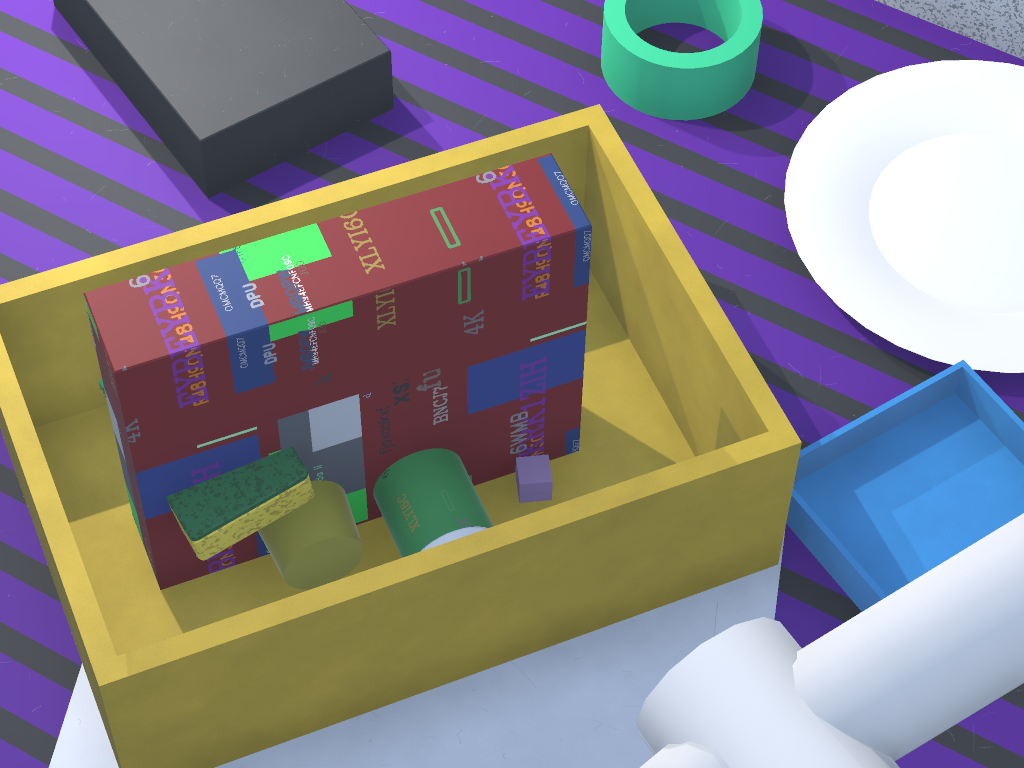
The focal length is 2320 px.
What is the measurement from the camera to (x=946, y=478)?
52.73 inches

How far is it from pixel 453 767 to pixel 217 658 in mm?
158

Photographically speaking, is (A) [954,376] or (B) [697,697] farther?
(A) [954,376]

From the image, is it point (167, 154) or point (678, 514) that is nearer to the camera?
point (678, 514)

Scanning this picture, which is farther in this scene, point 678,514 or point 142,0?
point 142,0

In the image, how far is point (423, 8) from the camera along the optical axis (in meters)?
1.567

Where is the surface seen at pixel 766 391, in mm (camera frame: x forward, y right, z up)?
(1228, 135, -4)

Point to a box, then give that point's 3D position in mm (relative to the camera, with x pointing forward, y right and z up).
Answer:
(353, 349), at (1185, -81, 18)

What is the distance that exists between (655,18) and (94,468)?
1.632 ft

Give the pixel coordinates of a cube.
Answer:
(534,478)

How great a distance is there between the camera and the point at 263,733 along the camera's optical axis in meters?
1.220

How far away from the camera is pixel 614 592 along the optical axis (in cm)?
125.4

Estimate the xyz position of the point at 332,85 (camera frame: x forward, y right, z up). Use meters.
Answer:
(1.457, -0.113, 0.188)

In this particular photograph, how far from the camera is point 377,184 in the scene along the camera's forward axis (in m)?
1.312

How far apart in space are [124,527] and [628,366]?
31.2 cm

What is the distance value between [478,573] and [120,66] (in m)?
0.494

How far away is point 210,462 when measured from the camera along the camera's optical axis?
1212mm

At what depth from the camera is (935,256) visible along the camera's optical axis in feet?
4.714

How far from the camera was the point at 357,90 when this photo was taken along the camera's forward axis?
4.841ft
